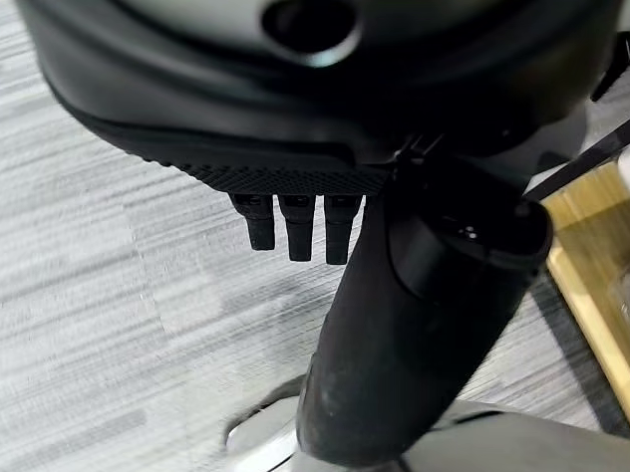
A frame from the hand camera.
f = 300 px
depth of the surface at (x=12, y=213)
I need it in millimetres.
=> 588 millimetres
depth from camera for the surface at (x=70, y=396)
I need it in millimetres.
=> 504 millimetres
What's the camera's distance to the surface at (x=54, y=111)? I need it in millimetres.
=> 666 millimetres
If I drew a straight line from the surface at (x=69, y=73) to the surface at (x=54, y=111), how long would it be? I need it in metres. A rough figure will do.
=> 0.84 metres
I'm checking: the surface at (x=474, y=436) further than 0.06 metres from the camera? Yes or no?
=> yes
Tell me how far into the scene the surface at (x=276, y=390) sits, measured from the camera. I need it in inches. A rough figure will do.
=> 21 inches
